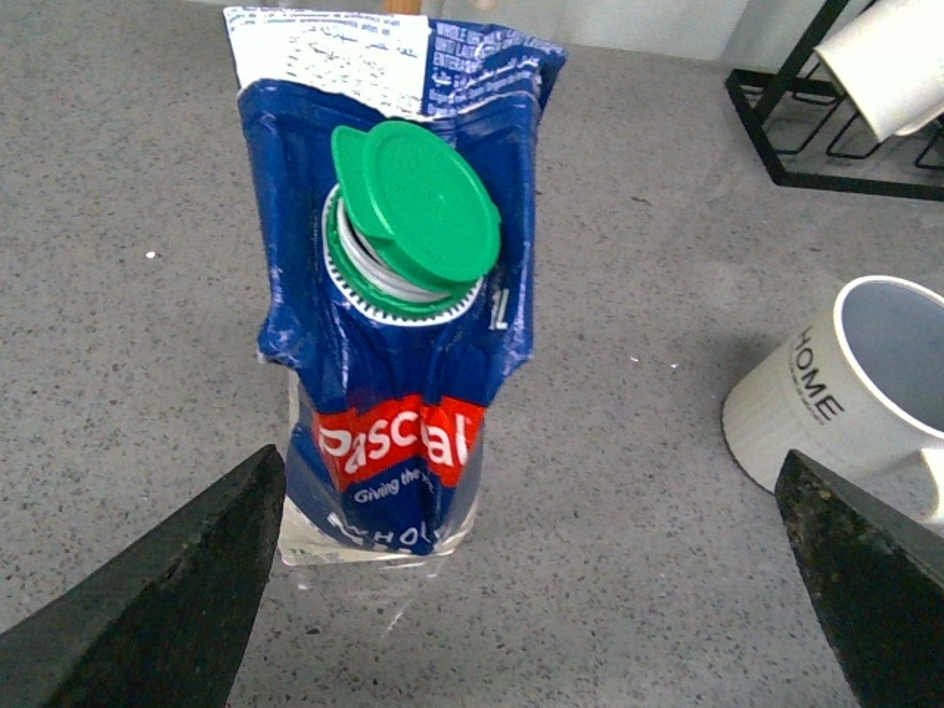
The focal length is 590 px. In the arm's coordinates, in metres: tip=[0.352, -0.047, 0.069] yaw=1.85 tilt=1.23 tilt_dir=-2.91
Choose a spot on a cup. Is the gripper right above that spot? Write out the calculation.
Cup: pixel (887, 55)
Where the gripper would land: (427, 687)
Gap right in the image ≈ 0.259 m
Gap up in the image ≈ 0.337 m
Image right, in the arm's axes = (cos(yaw), sin(yaw)) = (cos(1.85), sin(1.85)) = (-0.276, 0.961)
Image up, in the arm's axes = (-sin(yaw), cos(yaw)) = (-0.961, -0.276)
Move = gap right × image right + gap up × image up = 0.259 × (-0.276, 0.961) + 0.337 × (-0.961, -0.276) = (-0.395, 0.156) m
New position = tip + move = (0.352, -0.047) + (-0.395, 0.156) = (-0.043, 0.109) m
Distance to move = √((-0.395)² + 0.156²) = 0.425 m
Lined up (within 0.02 m)? 0.425 ≥ 0.02, so no
